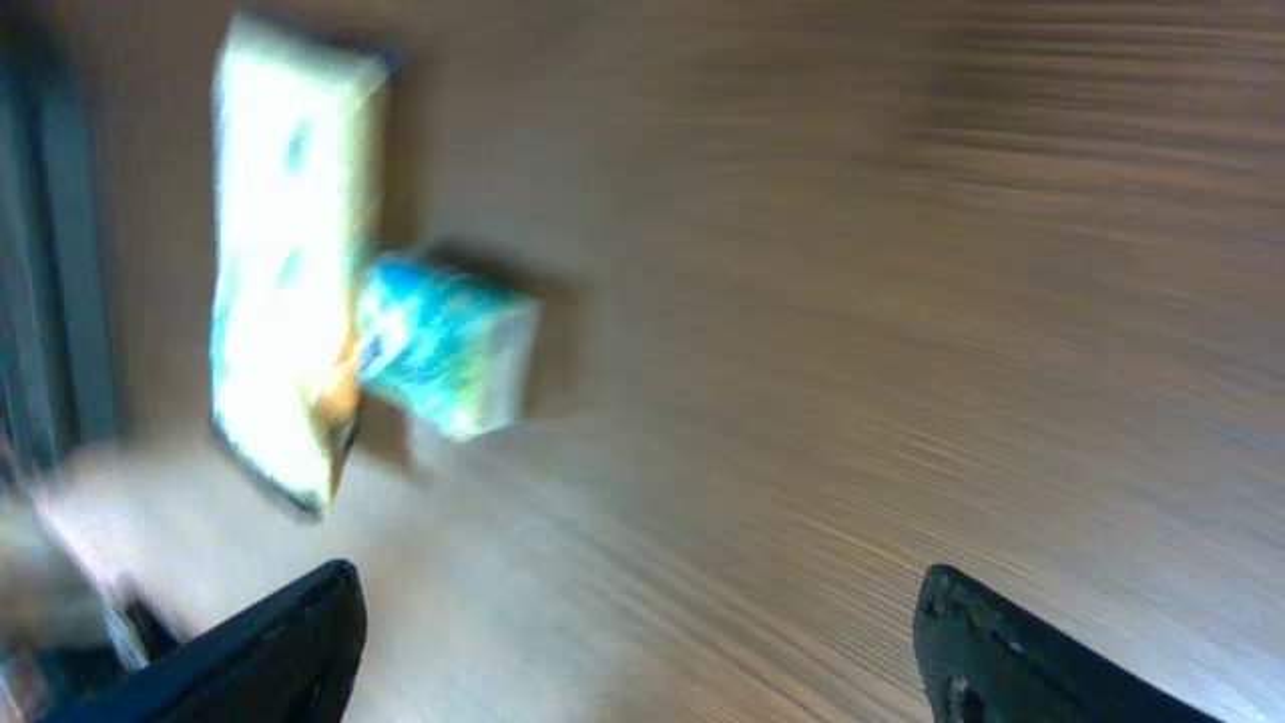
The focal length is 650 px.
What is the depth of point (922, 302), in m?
0.169
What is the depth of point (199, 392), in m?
0.457
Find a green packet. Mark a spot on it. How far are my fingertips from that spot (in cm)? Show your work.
Where the fingertips would meet: pixel (635, 598), depth ≈ 9.5 cm
Green packet: pixel (448, 324), depth ≈ 24.5 cm
Forward = object depth - fingertip depth = 24.5 - 9.5 = 15.0 cm
Right of the fingertips ≈ -7.0 cm
Down from the fingertips ≈ -4.8 cm
Distance = sqrt(forward^2 + right^2 + down^2) = sqrt(15.0^2 + (-7.0)^2 + (-4.8)^2) = 17.2 cm
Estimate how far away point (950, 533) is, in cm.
17.6
